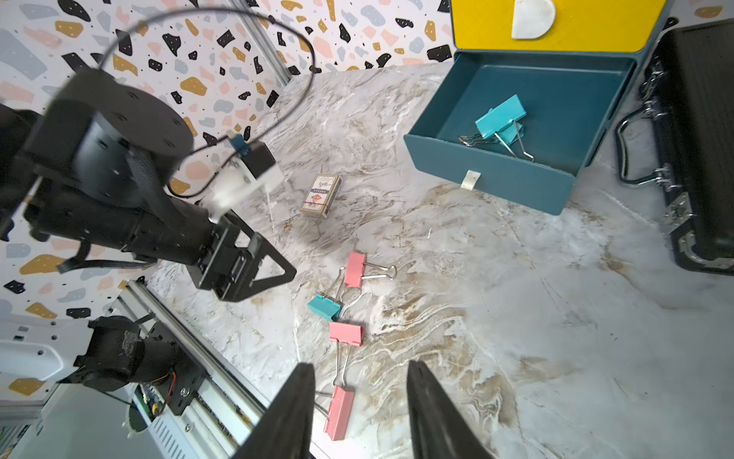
What's the left-right separation from the fingertips to the printed card box @ (320, 195) in mm? Format: JSON Positive means right. Answer: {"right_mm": -85}
how far ahead along the gripper direction is the printed card box @ (320, 195)
Report lengths in mm. Format: JSON Answer: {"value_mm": 414}
